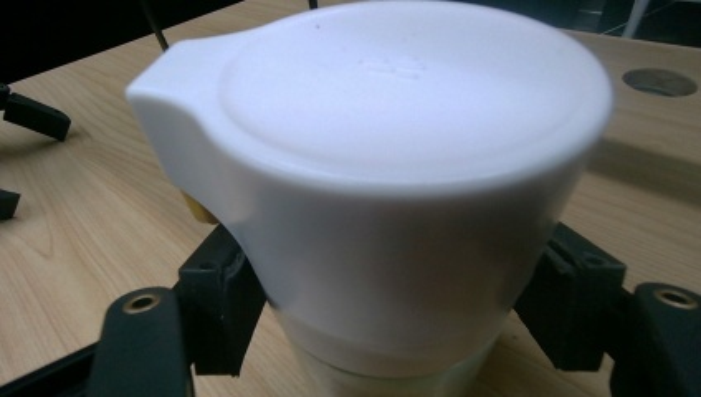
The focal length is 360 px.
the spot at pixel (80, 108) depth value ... 12.4 in
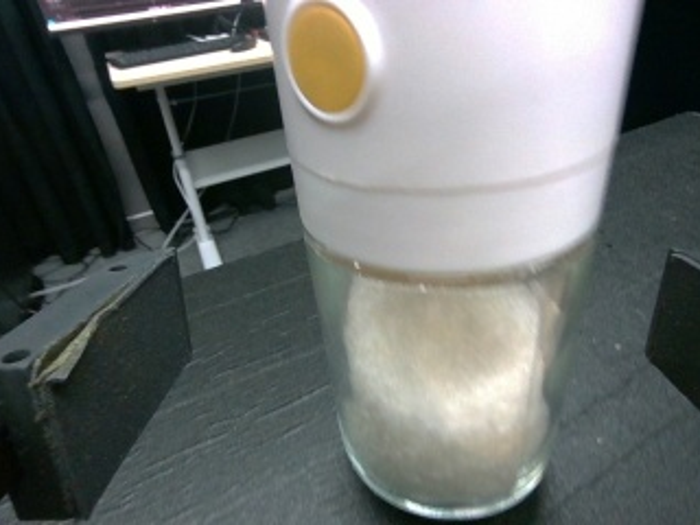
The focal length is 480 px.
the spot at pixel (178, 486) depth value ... 5.7 in
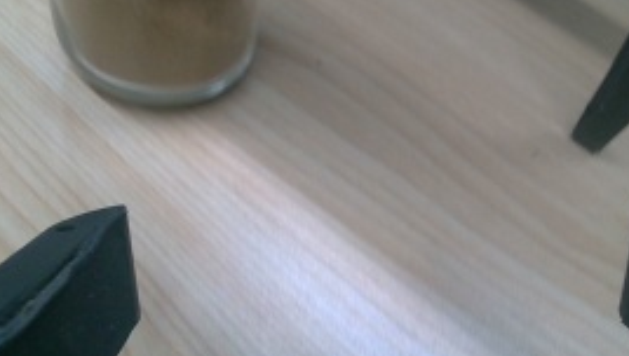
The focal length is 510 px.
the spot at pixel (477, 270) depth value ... 7.7 in
